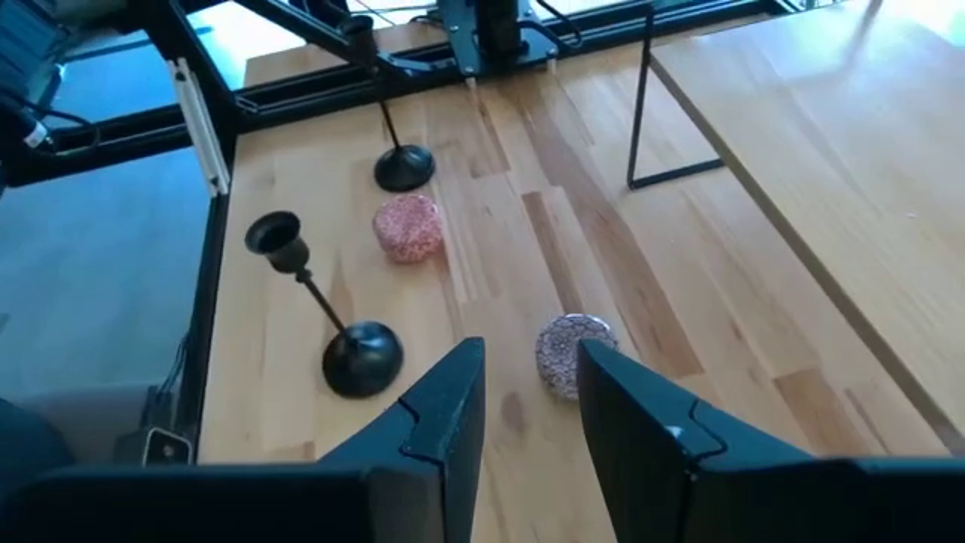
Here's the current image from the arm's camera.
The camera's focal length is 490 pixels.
Lateral shift needed to align the end effector with the candle stick holder @ (364, 352)?
1) left by 11.4cm
2) right by 11.4cm
1)
Along the gripper's pointing direction, how far is the fingertip plane from the candle stick holder @ (364, 352)?
1) 25.1cm
2) 52.4cm
1)
